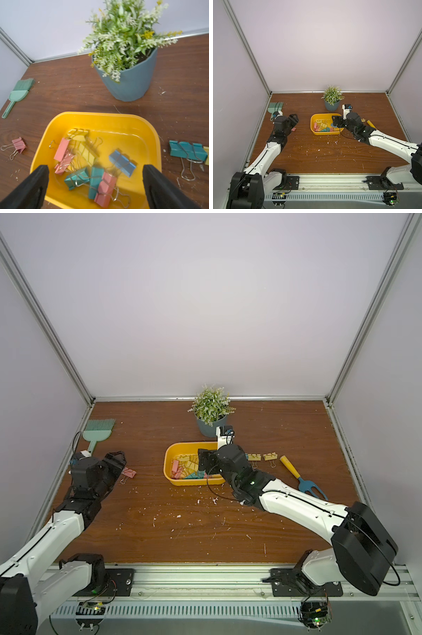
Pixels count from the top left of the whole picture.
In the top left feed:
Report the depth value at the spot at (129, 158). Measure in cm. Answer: 25.6 cm.
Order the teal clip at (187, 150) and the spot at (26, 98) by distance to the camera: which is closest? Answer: The teal clip at (187, 150).
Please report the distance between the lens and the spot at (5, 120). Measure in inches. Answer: 17.8 in.
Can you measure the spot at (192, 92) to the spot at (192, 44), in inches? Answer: 6.7 in.
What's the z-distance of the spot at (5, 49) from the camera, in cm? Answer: 53.8 cm.
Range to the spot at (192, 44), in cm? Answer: 38.1 cm.
